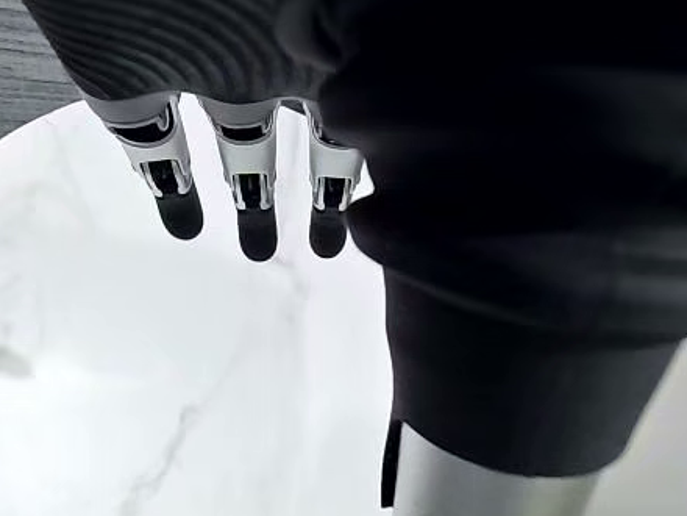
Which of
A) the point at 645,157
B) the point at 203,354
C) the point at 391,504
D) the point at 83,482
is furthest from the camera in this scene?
the point at 203,354

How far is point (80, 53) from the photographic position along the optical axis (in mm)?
89

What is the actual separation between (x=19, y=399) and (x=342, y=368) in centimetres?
27.2

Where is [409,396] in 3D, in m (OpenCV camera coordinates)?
(0.009, 0.018, 0.061)

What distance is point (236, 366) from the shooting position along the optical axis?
0.38 metres

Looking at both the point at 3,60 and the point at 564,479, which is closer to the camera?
the point at 564,479

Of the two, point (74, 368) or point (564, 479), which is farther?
point (74, 368)

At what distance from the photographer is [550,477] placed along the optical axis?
0.182ft

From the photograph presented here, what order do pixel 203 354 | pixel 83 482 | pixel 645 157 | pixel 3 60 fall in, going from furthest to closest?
pixel 3 60
pixel 203 354
pixel 83 482
pixel 645 157

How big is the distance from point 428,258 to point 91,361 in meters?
0.31

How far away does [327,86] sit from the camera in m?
0.06

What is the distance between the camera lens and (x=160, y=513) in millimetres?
300

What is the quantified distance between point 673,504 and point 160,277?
754mm

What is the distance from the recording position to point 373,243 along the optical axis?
0.196 ft

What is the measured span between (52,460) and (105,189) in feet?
0.59

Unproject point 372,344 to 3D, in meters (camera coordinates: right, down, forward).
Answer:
(0.030, 0.095, 0.505)

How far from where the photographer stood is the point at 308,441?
0.41 meters

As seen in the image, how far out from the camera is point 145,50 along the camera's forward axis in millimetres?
84

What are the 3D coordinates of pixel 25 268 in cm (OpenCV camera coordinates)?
(-19.2, 0.7, 29.0)

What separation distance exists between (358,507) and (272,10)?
1.469ft

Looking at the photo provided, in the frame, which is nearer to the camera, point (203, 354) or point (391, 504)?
point (391, 504)

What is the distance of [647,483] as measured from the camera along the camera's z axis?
0.66 metres

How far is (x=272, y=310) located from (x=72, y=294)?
16.2cm
